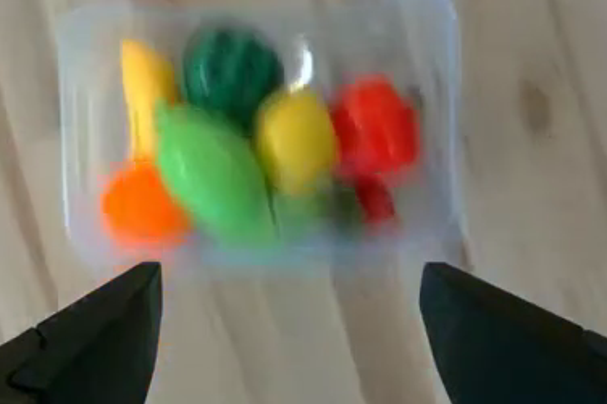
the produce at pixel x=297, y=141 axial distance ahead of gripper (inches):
6.5
